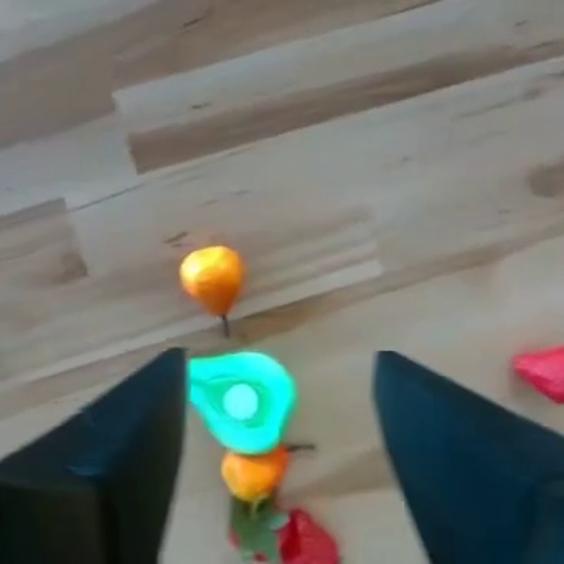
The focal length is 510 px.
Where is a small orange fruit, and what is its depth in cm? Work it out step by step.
Location: (212, 278)
Opposite edges: (198, 302), (241, 261)
Span in the image = sqrt((241 - 198)**2 + (302 - 261)**2) = 59 px
Physical span ~ 2.9 cm
Distance = focal length * physical span / span in the image = 510 * 2.9 / 59 = 25.1 cm
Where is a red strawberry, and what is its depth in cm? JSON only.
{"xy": [300, 539], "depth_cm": 26.7}
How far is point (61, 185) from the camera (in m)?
0.259
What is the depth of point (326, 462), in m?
0.283
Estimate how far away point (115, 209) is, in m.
0.262
